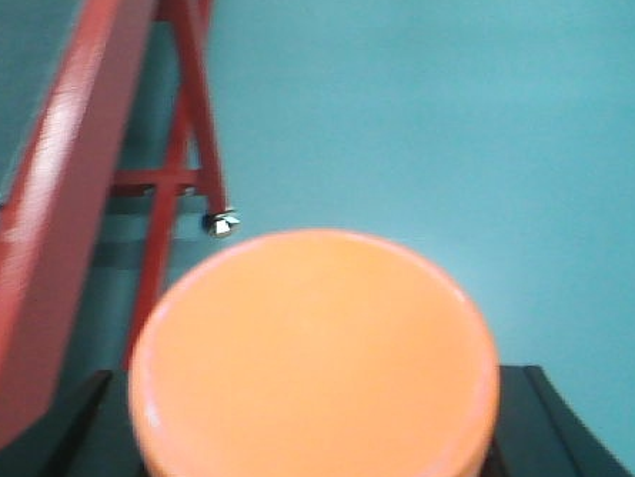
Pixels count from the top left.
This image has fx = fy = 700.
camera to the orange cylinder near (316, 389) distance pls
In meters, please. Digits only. 0.097
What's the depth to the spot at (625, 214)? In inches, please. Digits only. 57.1
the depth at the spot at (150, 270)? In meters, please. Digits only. 1.264
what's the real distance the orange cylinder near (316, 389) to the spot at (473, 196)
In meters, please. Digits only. 1.433
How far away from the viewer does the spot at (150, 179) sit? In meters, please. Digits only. 1.368
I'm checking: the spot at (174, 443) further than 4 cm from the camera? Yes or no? yes
